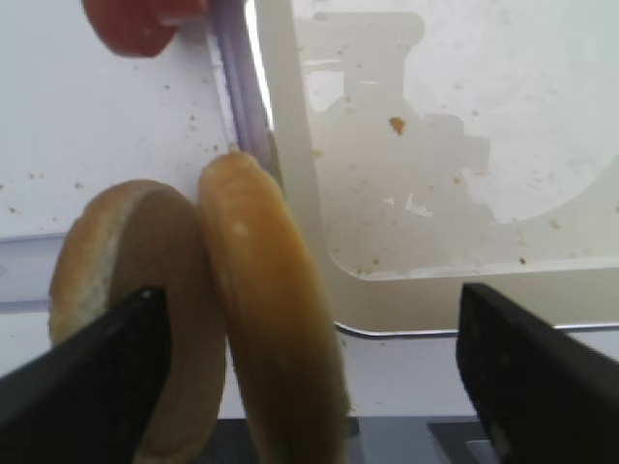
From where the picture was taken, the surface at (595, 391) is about 7 cm away.
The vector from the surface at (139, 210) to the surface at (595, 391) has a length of 11 cm.
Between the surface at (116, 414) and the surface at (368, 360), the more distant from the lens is the surface at (368, 360).
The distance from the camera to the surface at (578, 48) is 15 cm.
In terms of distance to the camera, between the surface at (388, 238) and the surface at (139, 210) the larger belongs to the surface at (388, 238).
